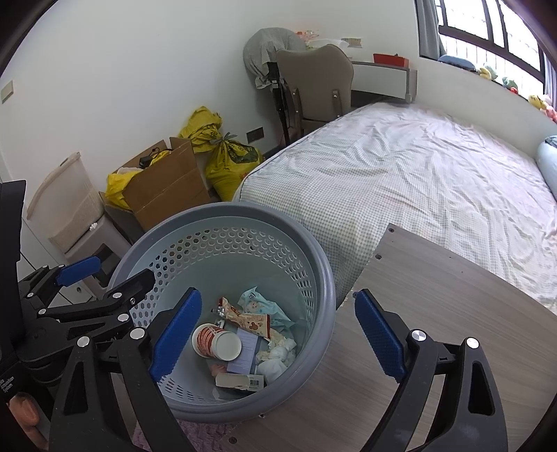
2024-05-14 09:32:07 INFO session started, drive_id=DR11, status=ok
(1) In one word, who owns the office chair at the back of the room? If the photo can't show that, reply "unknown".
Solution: Unknown
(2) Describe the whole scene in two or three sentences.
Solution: A round grey basket holding a few small items, including wrapped packets and a cylindrical container, sits beside a wood-grain surface, with black and blue gripper parts in the foreground. Behind it is a bed with a pale textured cover, next to a chair, an open cardboard box and yellow bags. Soft toys line a ledge by the window.
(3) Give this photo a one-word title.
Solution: Bedroom
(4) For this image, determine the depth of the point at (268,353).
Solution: The point at (268,353) sits 34.6 centimeters from the camera.
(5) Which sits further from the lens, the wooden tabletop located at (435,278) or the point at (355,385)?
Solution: Comparing the wooden tabletop located at (435,278) and the point at (355,385), the more distant object is the wooden tabletop located at (435,278).
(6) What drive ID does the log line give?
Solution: The log line gives the drive ID as DR11.
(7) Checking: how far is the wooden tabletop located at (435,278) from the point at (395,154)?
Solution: The Euclidean distance from the wooden tabletop located at (435,278) to the point at (395,154) measures 51.6 centimeters.
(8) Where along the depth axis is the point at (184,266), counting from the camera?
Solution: Relative to the camera, the point at (184,266) sits at a depth of 31.8 centimeters.
